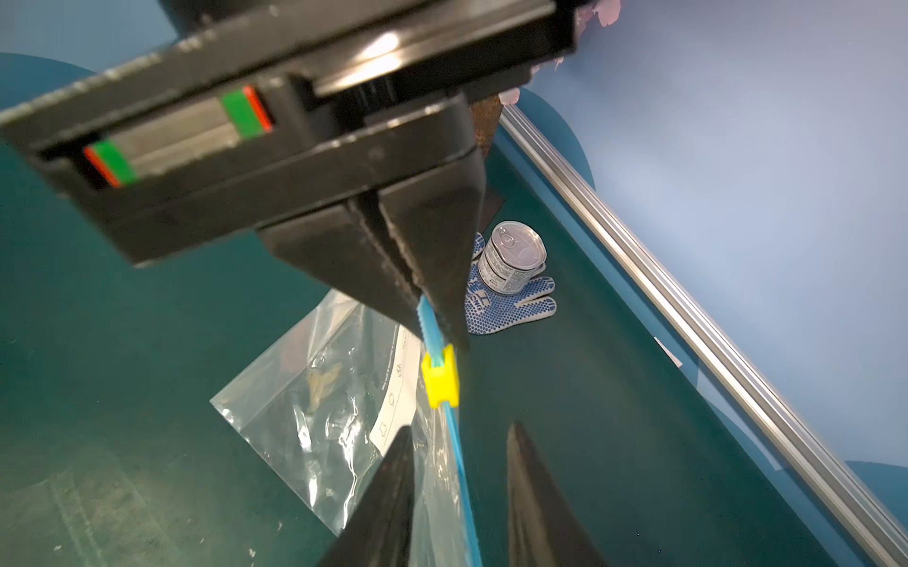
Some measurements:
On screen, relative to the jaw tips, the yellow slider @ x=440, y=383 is higher.
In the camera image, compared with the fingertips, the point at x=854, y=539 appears lower.
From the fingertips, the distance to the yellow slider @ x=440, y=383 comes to 0.8 inches.
